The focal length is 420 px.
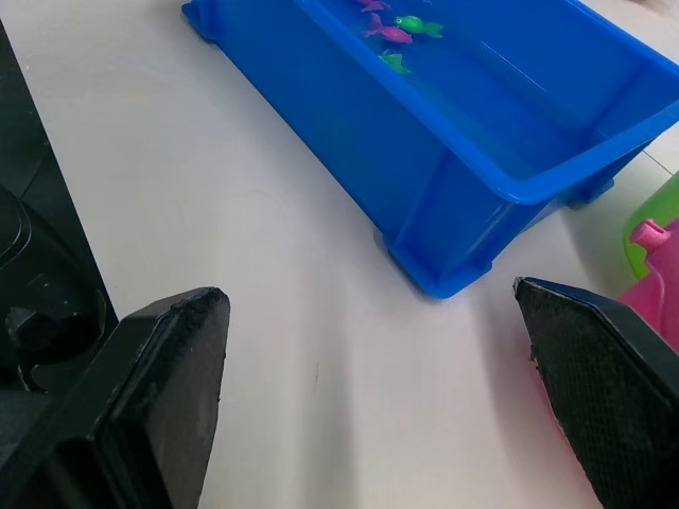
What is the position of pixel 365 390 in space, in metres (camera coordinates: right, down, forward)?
(0.011, 0.060, 0.178)

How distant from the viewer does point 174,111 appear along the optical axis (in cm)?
25.1

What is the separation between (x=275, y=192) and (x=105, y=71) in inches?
5.58

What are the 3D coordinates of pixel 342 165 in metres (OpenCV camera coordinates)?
(0.002, -0.048, 0.234)

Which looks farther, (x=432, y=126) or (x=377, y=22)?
(x=377, y=22)

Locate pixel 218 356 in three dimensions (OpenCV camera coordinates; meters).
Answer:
(-0.026, 0.022, 0.088)

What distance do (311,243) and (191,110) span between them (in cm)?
12.0

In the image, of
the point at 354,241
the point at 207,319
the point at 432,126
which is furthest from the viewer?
the point at 354,241

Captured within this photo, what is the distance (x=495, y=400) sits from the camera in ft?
0.61

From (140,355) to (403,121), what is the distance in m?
0.14

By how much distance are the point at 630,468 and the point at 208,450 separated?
7.1cm

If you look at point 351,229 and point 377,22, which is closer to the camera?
point 351,229

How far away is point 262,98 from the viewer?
273mm

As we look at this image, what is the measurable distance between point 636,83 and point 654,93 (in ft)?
0.04

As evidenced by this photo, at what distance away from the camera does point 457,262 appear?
19.1 cm

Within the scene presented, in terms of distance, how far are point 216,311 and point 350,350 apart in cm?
10.8

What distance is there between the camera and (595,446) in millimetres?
70

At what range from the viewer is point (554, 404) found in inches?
3.28

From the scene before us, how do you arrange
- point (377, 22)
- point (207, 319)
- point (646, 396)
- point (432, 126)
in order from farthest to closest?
point (377, 22) → point (432, 126) → point (207, 319) → point (646, 396)

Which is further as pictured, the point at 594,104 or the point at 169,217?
the point at 594,104

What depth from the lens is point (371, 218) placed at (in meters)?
0.23

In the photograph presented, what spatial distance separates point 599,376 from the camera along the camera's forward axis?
68 mm

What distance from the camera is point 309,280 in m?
0.20
